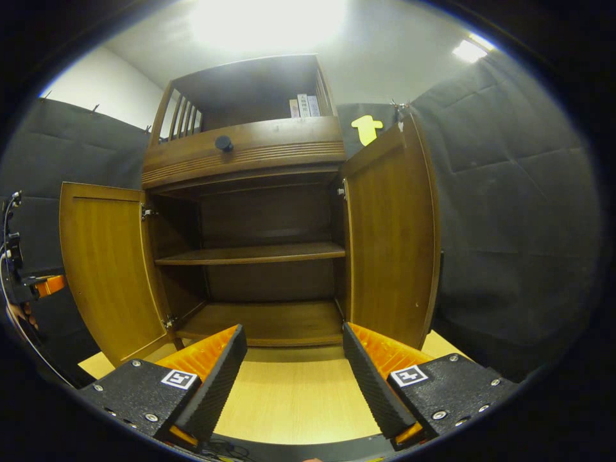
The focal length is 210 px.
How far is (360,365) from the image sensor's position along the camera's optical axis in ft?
0.299

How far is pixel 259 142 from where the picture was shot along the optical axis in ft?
1.412

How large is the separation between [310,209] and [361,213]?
0.394 metres

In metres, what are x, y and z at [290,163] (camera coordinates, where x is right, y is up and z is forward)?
(-0.037, 0.169, 0.434)

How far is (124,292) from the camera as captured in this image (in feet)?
1.036

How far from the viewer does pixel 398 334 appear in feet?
0.816

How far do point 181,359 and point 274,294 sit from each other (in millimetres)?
752

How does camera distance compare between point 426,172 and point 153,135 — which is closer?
point 426,172

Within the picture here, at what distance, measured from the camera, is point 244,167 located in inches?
16.67

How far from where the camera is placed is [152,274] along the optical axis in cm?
41.8

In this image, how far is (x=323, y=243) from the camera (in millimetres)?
650

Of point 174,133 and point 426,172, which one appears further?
point 174,133

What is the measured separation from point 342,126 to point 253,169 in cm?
107.3

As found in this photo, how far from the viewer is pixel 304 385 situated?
374 millimetres

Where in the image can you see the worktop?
(292, 398)

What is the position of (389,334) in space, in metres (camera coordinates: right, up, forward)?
(0.136, -0.188, 0.277)

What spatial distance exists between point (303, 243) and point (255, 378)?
1.647ft

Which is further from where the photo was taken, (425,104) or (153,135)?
(425,104)
